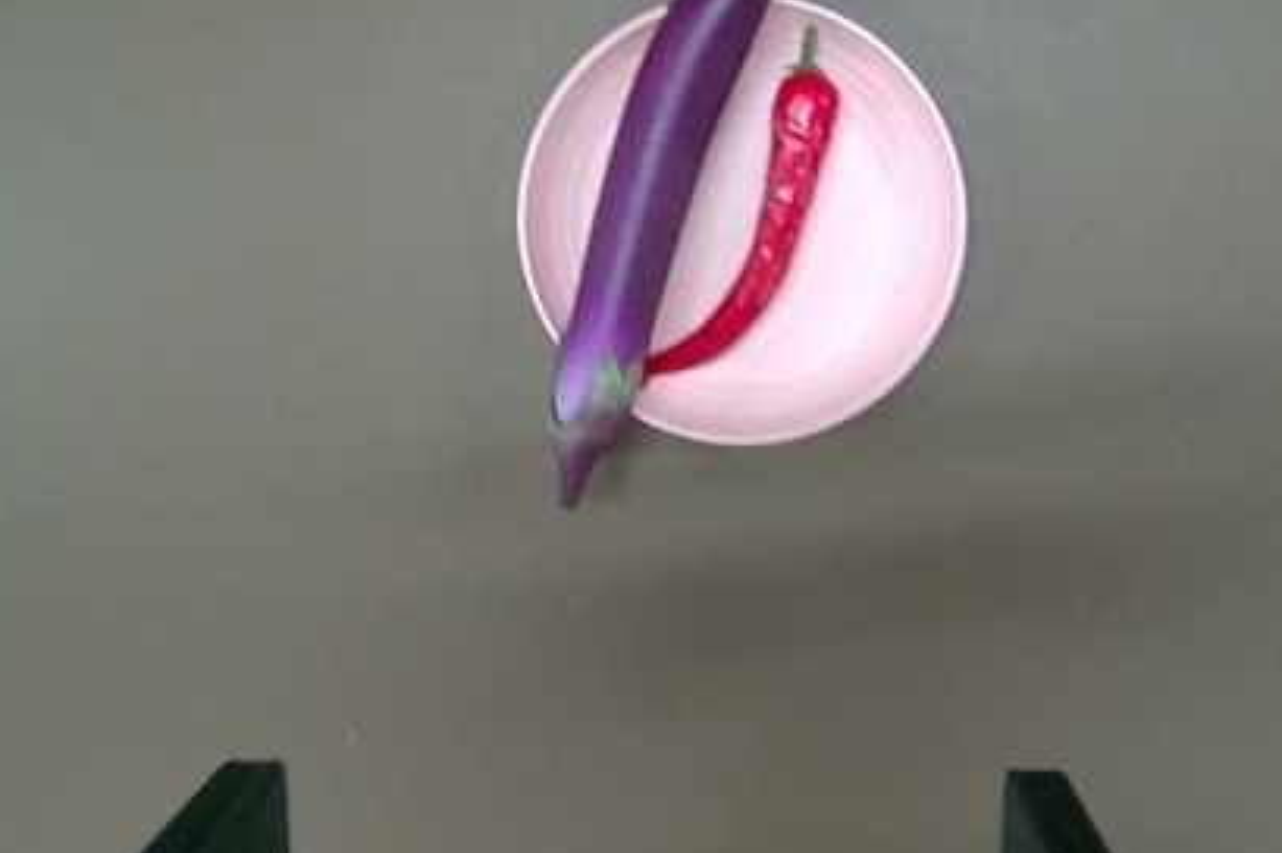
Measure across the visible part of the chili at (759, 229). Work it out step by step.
Actual size: about 14.1 cm
Endpoints: (694, 369), (830, 79)
Size in the image = sqrt((830 - 694)^2 + (369 - 79)^2) = 320 px
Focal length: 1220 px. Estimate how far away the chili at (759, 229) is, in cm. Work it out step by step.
Depth = focal length * actual size / size in the image = 1220 * 14.1 / 320 = 53.8 cm
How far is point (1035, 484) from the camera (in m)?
0.56
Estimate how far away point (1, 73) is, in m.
0.58
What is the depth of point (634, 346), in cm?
51.8
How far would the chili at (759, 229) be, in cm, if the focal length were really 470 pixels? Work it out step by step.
Depth = focal length * actual size / size in the image = 470 * 14.1 / 320 = 20.7 cm
